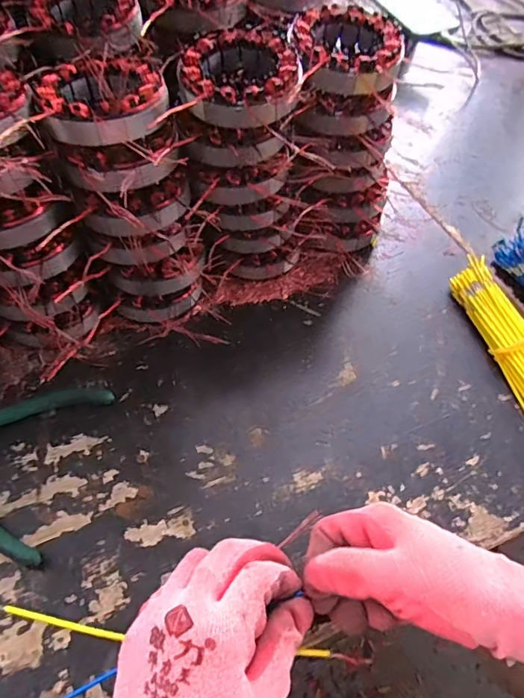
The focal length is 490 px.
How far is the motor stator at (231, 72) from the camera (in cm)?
35.4
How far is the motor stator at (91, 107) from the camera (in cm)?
33.6
